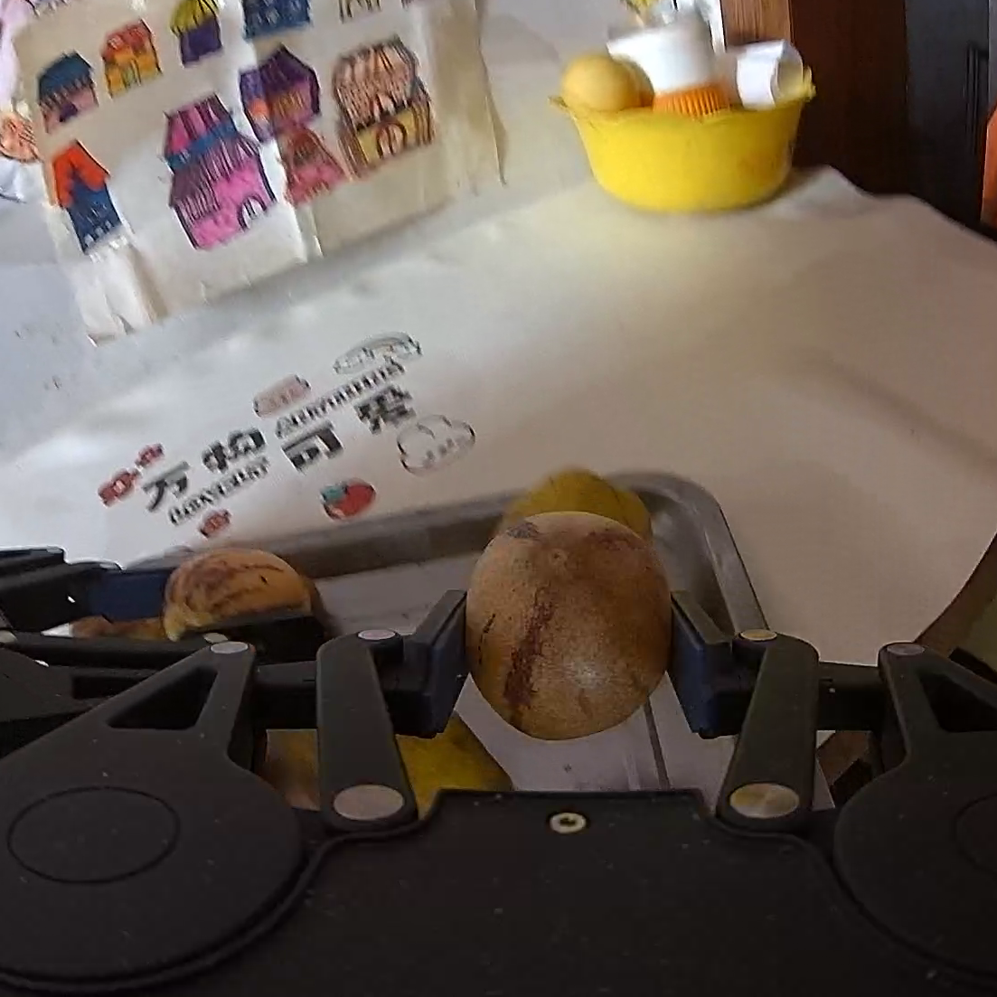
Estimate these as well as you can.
Question: If the striped fruit at [234, 587] and the brown speckled round fruit at [568, 621] were lined up directly in front of the lens without changing how far each is from it, which would be at least partly hidden, the striped fruit at [234, 587] or the brown speckled round fruit at [568, 621]?
[1] the striped fruit
[2] the brown speckled round fruit
Answer: 1

Question: As the camera sees it, on which side, right or left, is the striped fruit at [234, 587] free to be touched without a sideways swipe also catching the brown speckled round fruit at [568, 621]?
[1] right
[2] left
Answer: 2

Question: If a sheet were pulled sideways across the picture so it covered the brown speckled round fruit at [568, 621] before the striped fruit at [234, 587], which side would it come from, left or right?
[1] left
[2] right
Answer: 2

Question: Is the sign of range_to(the brown speckled round fruit at [568, 621]) minus range_to(the striped fruit at [234, 587]) negative or positive?
[1] negative
[2] positive
Answer: 1

